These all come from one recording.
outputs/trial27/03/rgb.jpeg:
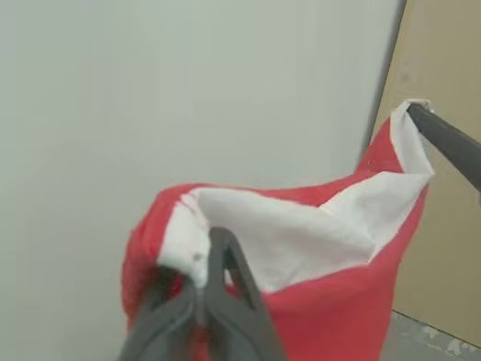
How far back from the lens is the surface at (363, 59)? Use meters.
1.37 m
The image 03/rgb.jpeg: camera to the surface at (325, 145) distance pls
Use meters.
1.29 m
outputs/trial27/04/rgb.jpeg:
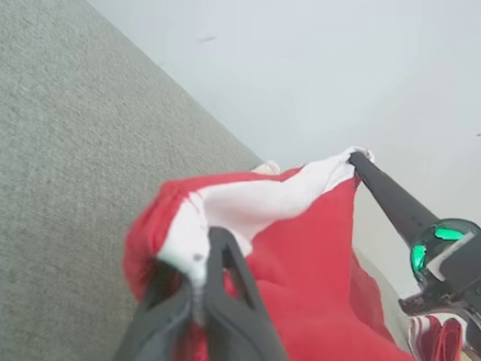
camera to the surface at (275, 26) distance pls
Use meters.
0.49 m
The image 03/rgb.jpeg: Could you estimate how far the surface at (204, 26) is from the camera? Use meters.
0.74 m
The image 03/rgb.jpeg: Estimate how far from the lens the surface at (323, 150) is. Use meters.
1.28 m
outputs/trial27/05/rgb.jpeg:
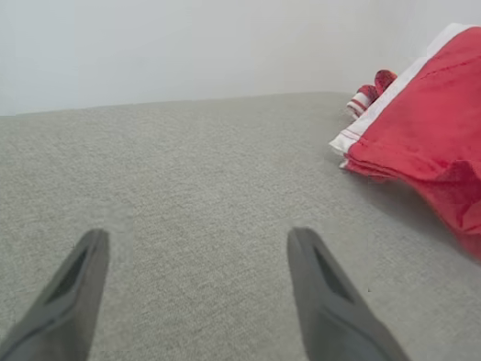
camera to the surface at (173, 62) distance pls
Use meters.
0.60 m
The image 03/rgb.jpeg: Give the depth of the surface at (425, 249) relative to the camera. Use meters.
1.32 m
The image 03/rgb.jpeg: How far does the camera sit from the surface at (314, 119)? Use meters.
1.19 m
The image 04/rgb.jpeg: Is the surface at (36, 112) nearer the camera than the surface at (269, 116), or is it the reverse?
the surface at (36, 112)
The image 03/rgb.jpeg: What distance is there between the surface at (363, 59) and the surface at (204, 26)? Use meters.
0.76 m
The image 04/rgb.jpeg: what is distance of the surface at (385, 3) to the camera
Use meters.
0.50 m
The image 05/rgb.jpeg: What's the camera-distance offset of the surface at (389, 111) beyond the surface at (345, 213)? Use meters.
0.06 m
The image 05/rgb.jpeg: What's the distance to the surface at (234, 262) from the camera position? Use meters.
0.21 m
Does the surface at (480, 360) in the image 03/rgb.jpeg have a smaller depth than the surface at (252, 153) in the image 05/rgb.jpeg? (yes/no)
no
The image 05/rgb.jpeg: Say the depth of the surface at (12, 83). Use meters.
0.47 m
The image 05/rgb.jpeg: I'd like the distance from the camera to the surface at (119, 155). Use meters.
0.29 m
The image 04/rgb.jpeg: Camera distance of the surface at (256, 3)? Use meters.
0.47 m
